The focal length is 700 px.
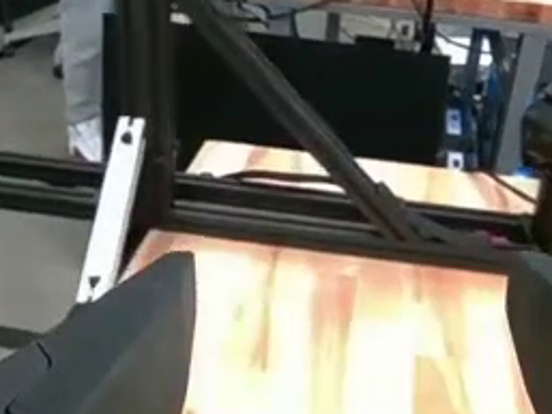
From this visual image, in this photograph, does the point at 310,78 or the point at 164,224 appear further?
the point at 310,78

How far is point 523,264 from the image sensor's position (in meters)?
0.102

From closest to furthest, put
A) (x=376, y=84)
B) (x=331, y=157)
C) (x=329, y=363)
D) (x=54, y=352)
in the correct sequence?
(x=54, y=352) → (x=329, y=363) → (x=331, y=157) → (x=376, y=84)

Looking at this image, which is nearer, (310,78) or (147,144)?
(147,144)

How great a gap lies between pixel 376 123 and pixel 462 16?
0.977ft

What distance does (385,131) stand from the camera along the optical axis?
61.42 inches

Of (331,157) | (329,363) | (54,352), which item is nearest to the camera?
(54,352)

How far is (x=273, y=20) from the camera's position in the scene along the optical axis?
1.599 meters

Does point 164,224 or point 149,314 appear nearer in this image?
point 149,314

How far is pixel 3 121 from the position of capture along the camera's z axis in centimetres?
275.2

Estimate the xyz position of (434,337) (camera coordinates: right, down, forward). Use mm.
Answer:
(118, 97, 518)

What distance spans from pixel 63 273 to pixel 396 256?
153.1cm

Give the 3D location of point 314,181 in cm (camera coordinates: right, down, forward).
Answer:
(3.8, -2.6, 67.3)

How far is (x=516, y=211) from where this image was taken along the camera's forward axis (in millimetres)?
669

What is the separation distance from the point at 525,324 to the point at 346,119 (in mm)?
1486

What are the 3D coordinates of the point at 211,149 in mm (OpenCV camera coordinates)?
(-69, -64, 762)

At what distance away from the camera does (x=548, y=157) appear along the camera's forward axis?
21.73 inches

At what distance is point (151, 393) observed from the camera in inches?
3.26

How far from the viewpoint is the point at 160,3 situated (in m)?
0.527

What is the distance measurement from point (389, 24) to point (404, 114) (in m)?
0.203

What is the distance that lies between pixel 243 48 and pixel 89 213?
212mm

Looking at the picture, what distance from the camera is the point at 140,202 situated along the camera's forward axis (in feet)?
1.993

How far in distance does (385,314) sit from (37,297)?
151.2 centimetres
